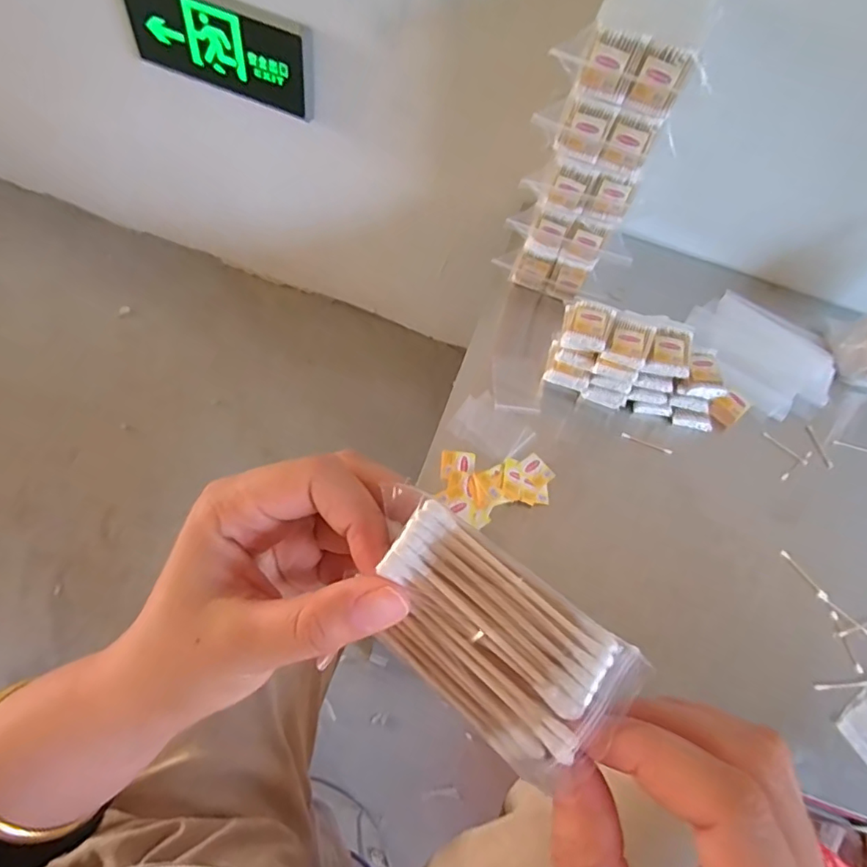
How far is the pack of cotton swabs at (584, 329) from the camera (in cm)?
74.9
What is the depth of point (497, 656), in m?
0.162
